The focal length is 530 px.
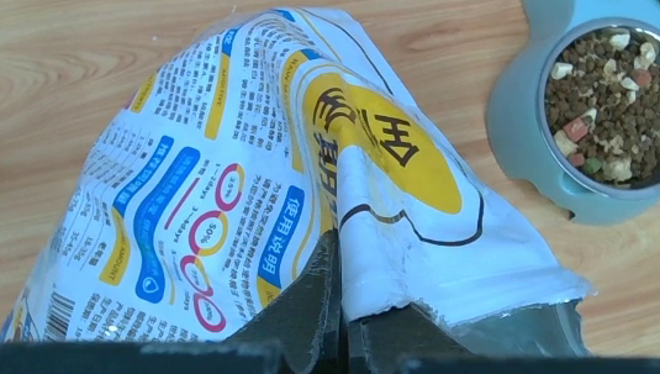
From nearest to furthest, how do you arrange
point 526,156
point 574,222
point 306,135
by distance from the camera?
point 306,135 < point 526,156 < point 574,222

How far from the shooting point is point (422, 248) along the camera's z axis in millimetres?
141

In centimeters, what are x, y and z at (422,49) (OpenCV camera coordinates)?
(7.4, -11.0, 42.4)

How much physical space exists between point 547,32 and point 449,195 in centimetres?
30.6

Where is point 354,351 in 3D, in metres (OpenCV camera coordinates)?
(0.003, 0.022, 0.073)

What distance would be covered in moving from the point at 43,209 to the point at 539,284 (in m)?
0.359

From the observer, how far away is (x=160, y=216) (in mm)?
184

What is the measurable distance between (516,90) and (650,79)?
97mm

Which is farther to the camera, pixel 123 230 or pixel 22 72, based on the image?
pixel 22 72

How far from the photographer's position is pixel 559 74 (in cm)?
38.1

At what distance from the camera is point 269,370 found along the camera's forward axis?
0.034 metres

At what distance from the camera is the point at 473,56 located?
1.398 feet

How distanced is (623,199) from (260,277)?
0.302 meters

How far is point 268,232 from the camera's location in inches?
6.60

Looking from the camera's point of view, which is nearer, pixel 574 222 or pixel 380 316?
pixel 380 316

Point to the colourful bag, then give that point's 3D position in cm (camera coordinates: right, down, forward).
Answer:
(211, 178), at (-4.0, -0.3, 18.3)

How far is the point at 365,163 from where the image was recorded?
0.455ft

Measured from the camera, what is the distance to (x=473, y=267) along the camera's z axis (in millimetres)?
143
